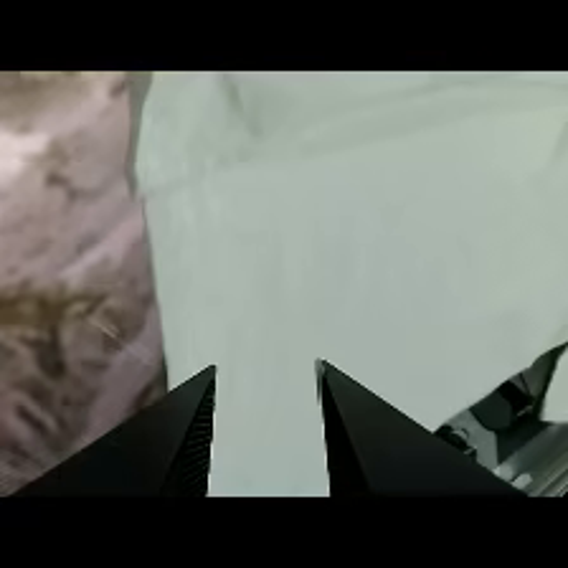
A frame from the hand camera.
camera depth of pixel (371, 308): 38 cm
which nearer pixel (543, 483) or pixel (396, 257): pixel (396, 257)
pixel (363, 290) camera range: 37 cm
